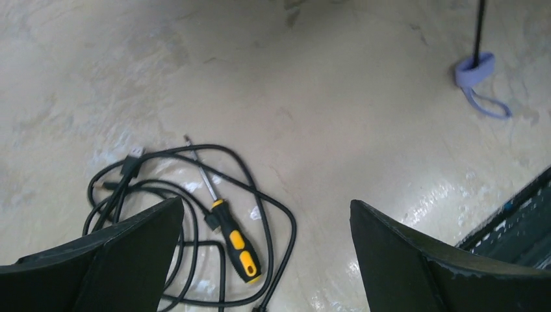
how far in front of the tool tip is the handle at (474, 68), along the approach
about 0.243 m
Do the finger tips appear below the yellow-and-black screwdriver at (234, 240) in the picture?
no
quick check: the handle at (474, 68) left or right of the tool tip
right
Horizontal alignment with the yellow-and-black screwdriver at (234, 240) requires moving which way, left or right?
left
